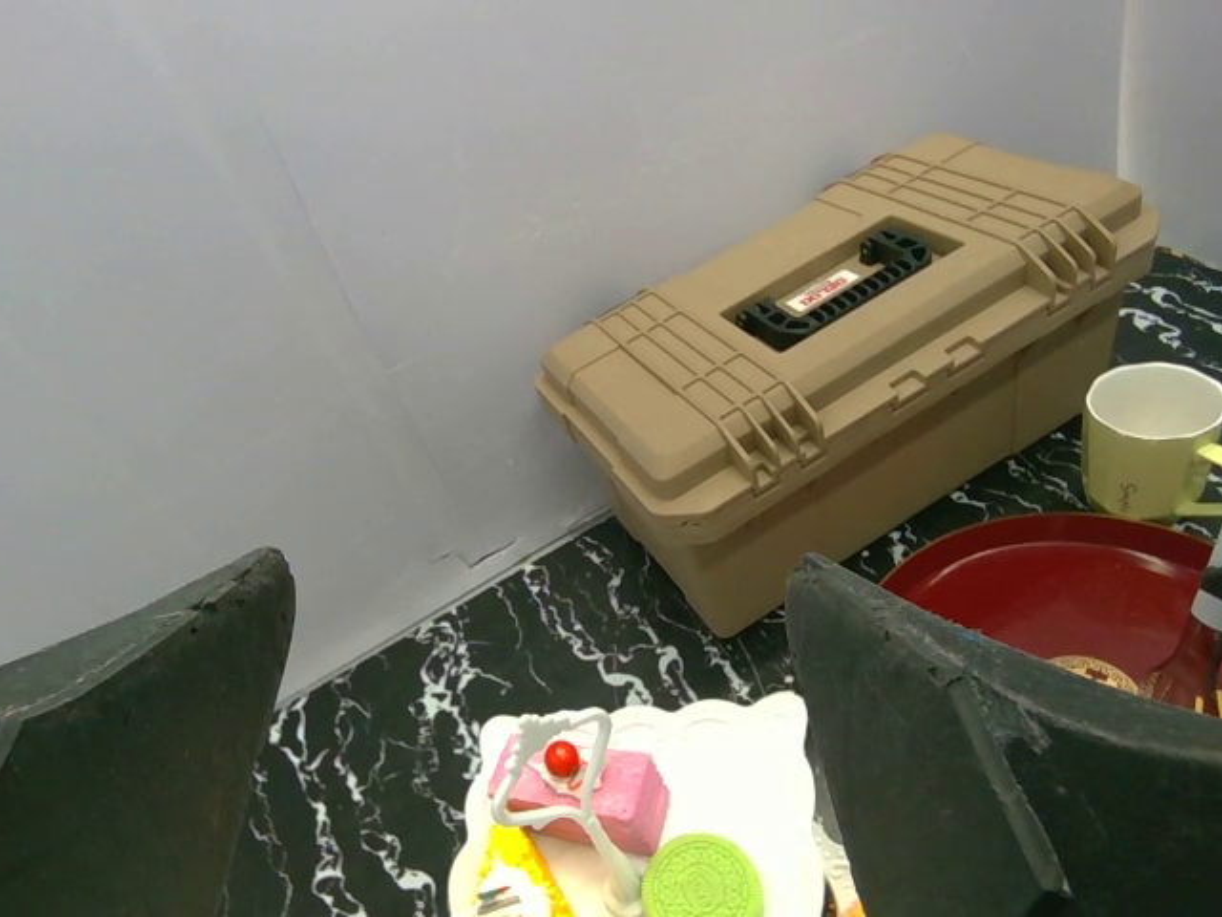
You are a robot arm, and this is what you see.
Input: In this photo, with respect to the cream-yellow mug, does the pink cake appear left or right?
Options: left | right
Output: left
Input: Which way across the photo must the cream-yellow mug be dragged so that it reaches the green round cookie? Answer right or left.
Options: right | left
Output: left
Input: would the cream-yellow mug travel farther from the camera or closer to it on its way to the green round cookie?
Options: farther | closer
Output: closer
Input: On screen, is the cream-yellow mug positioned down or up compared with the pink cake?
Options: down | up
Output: up
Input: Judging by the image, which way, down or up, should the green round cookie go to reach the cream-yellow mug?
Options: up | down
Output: up
